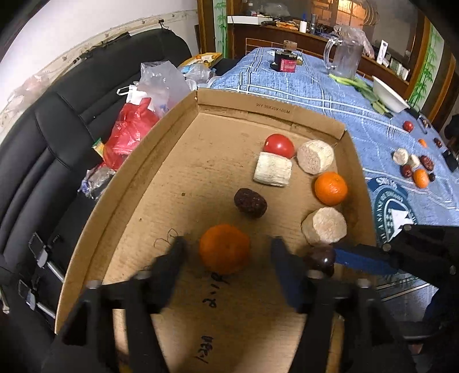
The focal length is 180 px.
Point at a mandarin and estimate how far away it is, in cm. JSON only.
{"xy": [224, 249], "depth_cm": 10.1}
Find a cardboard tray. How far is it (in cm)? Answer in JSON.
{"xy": [135, 184], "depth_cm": 13.8}
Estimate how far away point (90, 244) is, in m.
0.093
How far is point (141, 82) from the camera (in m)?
0.479
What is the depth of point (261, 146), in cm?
19.0
